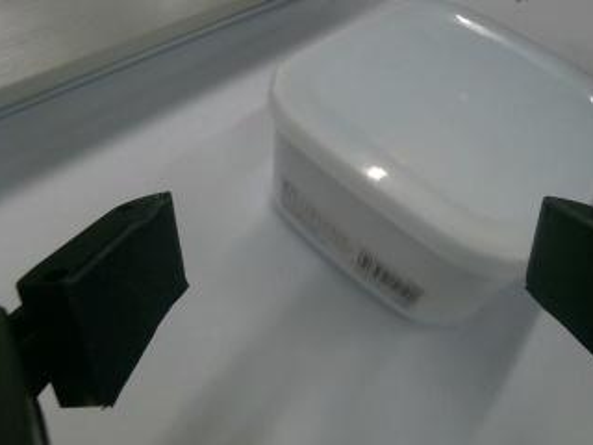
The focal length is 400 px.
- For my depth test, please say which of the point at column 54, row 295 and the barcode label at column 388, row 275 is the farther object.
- the barcode label at column 388, row 275
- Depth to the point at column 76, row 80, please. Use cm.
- ~21.5 centimeters
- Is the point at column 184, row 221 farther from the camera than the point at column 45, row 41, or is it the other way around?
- the point at column 45, row 41
